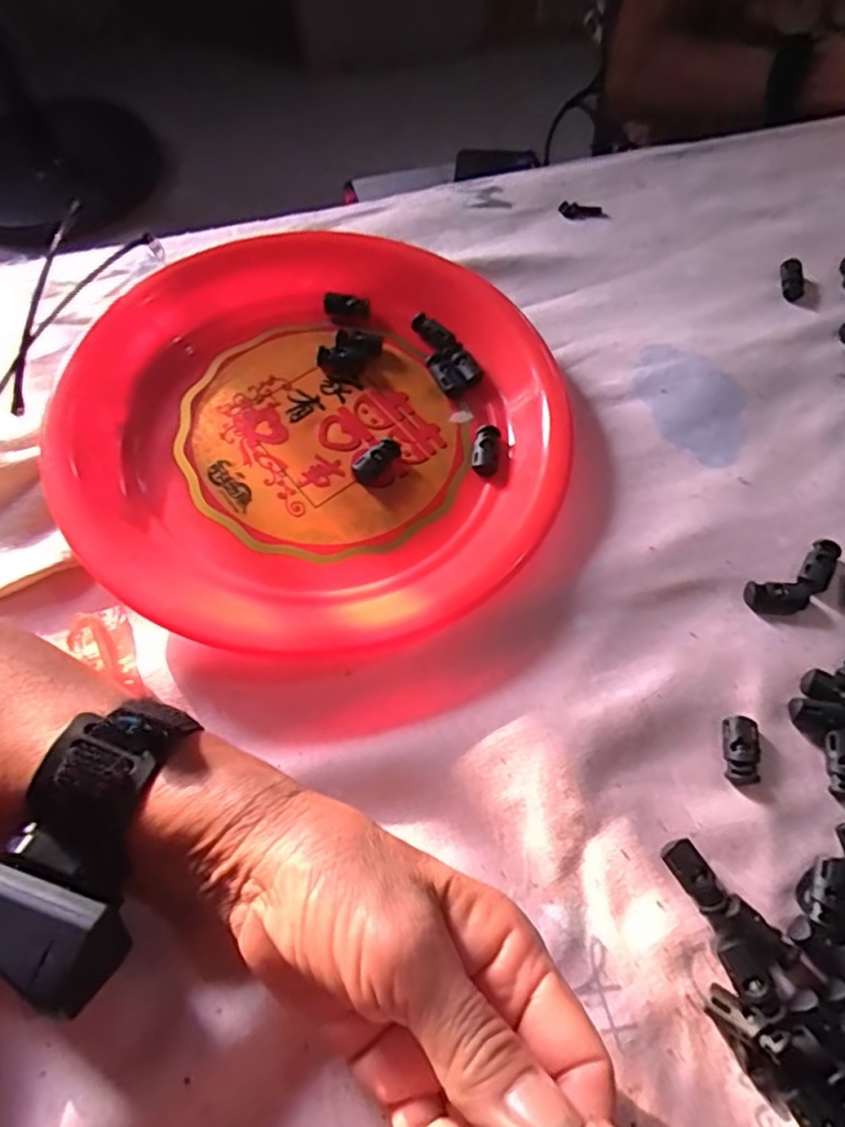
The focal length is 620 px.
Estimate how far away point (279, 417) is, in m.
0.309
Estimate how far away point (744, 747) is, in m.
0.266
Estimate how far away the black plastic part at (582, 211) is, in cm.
43.3
